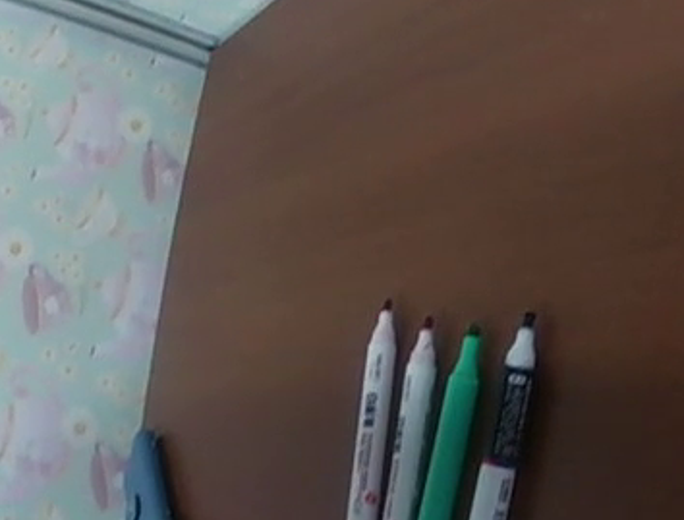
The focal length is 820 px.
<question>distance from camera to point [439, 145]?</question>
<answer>Maybe 18.3 inches.</answer>
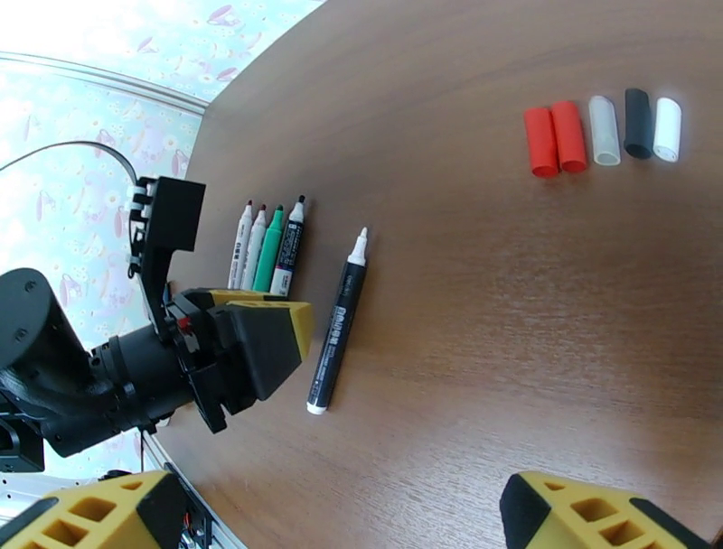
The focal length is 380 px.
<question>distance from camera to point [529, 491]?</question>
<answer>Maybe 2.9 inches.</answer>
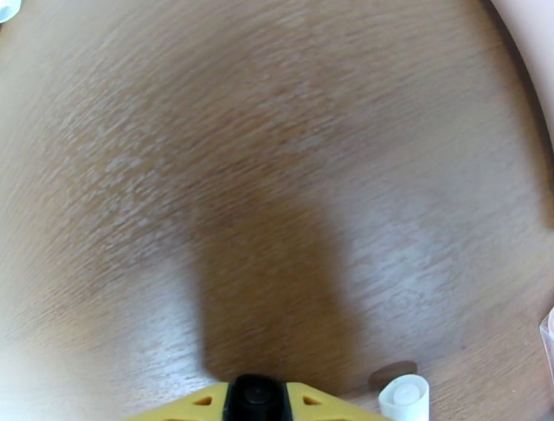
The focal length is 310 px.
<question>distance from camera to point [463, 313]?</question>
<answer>Maybe 3.2 inches.</answer>
